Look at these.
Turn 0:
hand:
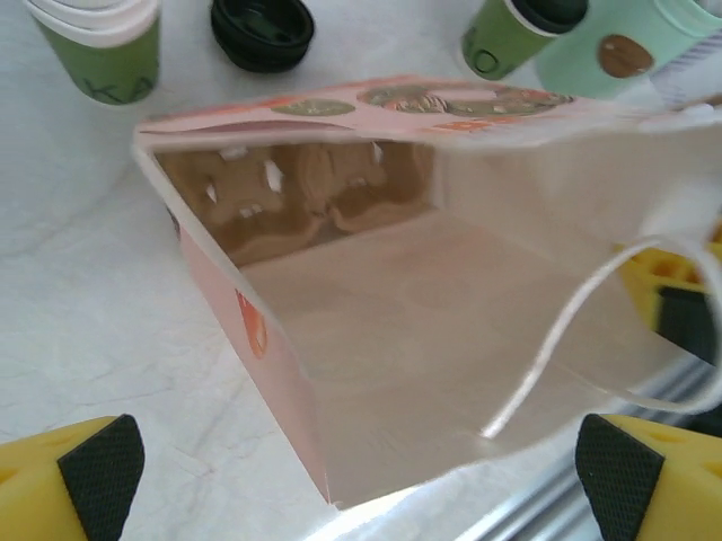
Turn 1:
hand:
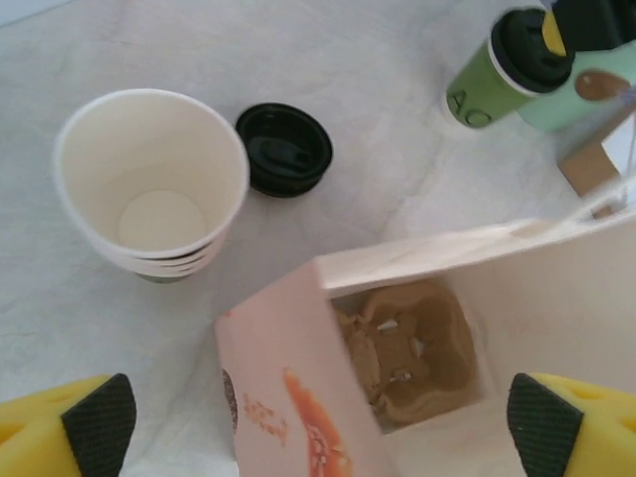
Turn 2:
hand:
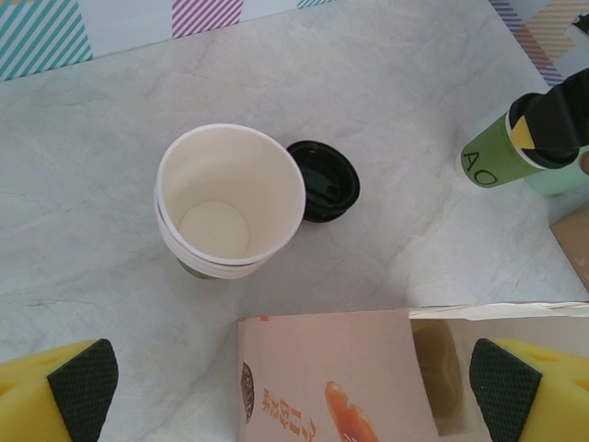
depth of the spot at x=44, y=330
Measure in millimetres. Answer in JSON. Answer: {"answer_mm": 295}
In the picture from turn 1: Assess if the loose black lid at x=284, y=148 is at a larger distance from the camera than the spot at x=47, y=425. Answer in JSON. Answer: {"answer": true}
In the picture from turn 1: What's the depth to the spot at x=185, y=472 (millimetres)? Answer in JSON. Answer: {"answer_mm": 300}
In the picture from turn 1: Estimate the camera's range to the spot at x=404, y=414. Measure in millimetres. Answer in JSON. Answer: {"answer_mm": 305}
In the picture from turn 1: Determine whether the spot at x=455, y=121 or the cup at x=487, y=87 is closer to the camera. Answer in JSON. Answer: {"answer": "cup at x=487, y=87"}
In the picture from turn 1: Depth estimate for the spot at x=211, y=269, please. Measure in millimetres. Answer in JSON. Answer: {"answer_mm": 346}
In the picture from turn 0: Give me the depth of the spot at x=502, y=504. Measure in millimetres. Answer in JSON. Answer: {"answer_mm": 389}
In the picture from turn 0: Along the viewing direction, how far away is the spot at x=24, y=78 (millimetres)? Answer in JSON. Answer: {"answer_mm": 338}
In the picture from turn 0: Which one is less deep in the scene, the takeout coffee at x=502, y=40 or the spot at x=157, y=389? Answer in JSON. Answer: {"answer": "spot at x=157, y=389"}
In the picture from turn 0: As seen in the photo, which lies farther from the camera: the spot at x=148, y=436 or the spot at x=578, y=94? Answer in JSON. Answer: {"answer": "spot at x=578, y=94"}
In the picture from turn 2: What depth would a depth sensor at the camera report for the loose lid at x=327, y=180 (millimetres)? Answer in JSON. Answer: {"answer_mm": 394}
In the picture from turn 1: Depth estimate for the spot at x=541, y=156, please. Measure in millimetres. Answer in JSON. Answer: {"answer_mm": 508}
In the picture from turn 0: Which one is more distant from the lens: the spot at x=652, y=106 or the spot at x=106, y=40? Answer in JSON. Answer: {"answer": "spot at x=652, y=106"}
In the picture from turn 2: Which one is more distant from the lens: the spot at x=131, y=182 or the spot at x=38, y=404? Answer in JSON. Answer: {"answer": "spot at x=131, y=182"}
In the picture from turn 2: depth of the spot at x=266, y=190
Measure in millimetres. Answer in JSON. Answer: {"answer_mm": 266}
